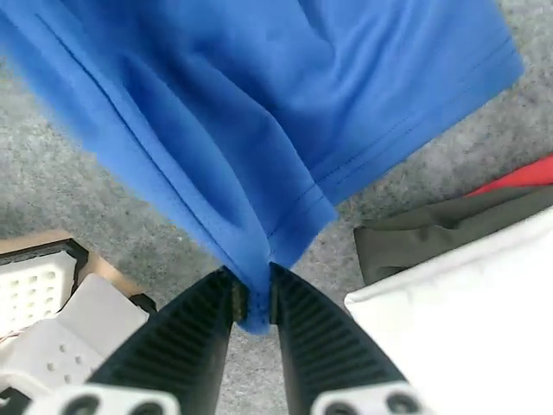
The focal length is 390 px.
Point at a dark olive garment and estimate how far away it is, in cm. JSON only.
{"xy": [415, 238], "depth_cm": 21.5}
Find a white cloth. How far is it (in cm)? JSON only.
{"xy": [467, 346], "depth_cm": 20.9}
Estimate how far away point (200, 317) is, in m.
0.104
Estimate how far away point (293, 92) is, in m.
0.187
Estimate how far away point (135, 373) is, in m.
0.081
